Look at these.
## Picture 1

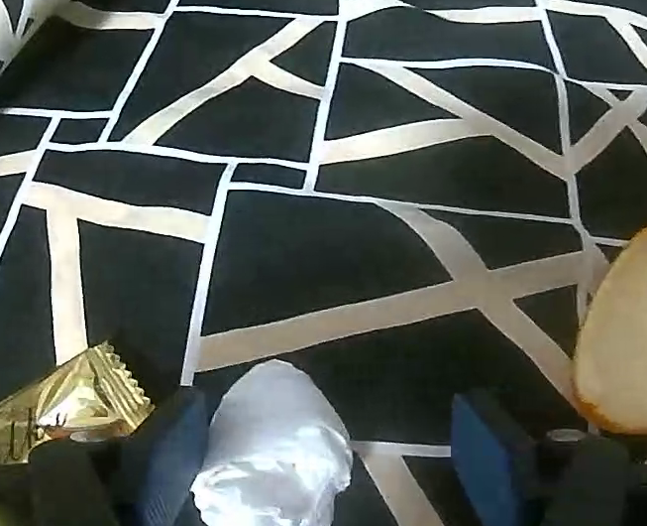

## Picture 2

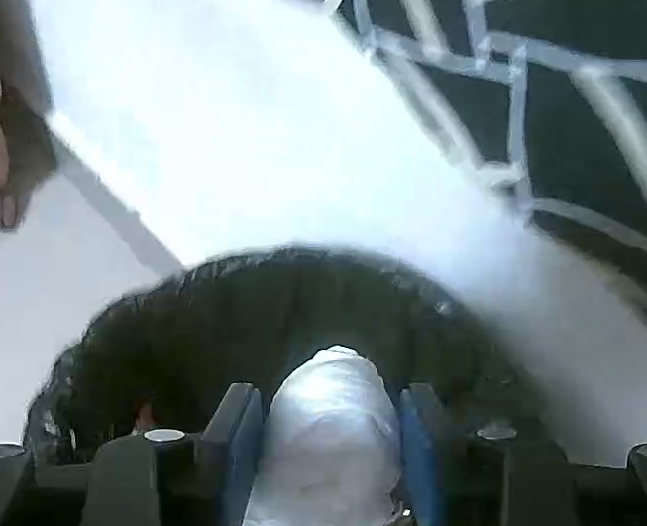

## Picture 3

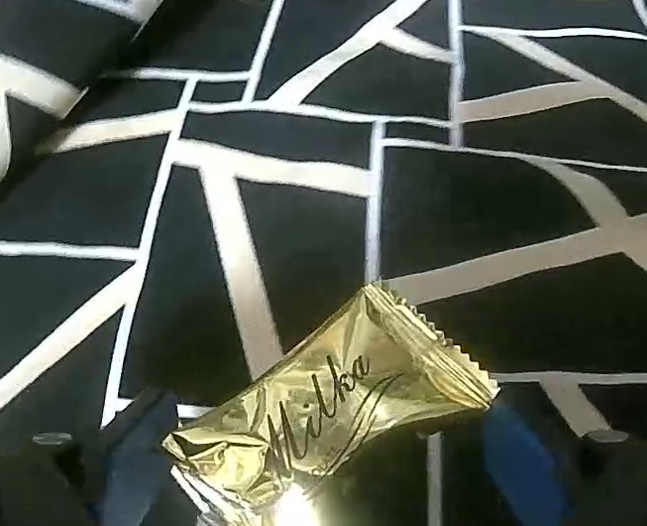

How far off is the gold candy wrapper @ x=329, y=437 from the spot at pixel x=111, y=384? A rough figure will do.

approximately 7 centimeters

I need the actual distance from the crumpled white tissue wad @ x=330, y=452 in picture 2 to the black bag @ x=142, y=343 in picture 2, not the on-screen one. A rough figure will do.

approximately 34 centimeters

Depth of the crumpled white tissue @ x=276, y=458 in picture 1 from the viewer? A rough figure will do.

approximately 16 centimeters

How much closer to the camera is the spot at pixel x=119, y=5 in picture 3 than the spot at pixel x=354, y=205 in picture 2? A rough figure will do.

27 centimeters

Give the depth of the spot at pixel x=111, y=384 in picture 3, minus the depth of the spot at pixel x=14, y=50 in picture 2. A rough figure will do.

-66 centimeters

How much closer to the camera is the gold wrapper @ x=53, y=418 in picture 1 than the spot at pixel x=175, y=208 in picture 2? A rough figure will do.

56 centimeters

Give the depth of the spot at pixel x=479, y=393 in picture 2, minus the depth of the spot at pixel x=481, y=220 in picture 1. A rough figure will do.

23 centimeters

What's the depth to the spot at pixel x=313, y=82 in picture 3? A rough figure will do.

approximately 25 centimeters

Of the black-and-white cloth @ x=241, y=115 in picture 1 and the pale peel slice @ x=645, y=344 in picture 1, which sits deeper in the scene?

the black-and-white cloth

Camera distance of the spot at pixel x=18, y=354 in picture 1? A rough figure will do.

approximately 20 centimeters

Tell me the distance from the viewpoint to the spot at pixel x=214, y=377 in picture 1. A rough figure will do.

approximately 19 centimeters

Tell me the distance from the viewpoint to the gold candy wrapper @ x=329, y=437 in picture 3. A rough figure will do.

approximately 15 centimeters

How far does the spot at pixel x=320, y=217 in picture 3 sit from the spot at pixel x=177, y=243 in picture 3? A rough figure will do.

approximately 4 centimeters

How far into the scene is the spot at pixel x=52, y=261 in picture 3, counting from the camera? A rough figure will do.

approximately 21 centimeters

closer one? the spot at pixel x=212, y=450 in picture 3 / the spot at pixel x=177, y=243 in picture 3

the spot at pixel x=212, y=450 in picture 3

